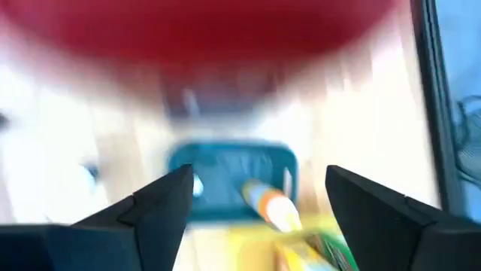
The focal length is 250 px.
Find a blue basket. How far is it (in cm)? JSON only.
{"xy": [229, 162], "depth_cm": 33.5}
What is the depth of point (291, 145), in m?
0.362
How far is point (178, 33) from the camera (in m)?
0.320
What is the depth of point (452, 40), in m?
1.558
